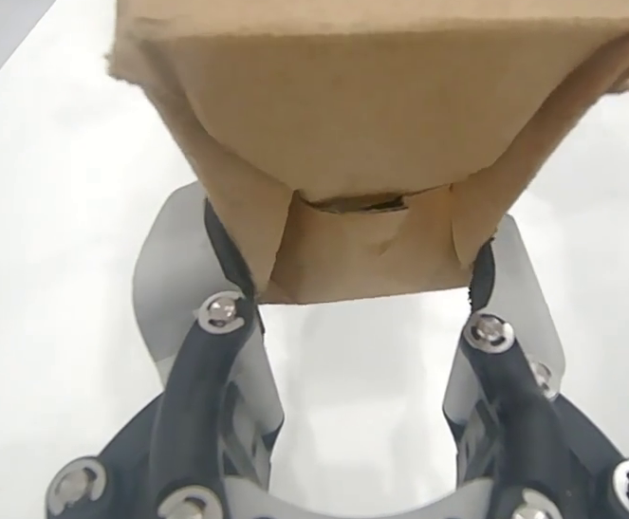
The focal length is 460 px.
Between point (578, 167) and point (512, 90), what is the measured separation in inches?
13.89

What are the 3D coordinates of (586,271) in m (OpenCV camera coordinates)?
(0.189, 0.010, 0.298)

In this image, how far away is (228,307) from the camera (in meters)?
0.095

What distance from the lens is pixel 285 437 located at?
239 millimetres

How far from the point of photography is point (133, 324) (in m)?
0.271

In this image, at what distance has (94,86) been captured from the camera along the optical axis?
1.243ft

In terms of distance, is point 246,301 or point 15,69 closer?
point 246,301

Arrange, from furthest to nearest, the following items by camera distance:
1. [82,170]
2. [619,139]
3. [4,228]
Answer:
[619,139], [82,170], [4,228]

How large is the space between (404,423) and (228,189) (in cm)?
20.1

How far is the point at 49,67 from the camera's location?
39.0cm

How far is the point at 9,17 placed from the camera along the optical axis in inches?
57.71

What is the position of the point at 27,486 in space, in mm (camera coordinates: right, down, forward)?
(-133, 105, 226)

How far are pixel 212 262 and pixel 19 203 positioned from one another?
0.276 m

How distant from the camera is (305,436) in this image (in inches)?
9.42

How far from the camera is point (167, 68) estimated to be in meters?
0.053

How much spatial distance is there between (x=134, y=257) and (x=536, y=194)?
0.290 metres

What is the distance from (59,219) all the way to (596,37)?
0.328 m

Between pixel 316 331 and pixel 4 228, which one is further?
pixel 4 228

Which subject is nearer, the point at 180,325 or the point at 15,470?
the point at 180,325

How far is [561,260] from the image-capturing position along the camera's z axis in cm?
30.2

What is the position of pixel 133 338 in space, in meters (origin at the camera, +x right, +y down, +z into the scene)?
(-0.101, 0.043, 0.267)

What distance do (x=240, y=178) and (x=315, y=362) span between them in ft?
0.647

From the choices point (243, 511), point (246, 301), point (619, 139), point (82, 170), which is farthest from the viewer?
point (619, 139)
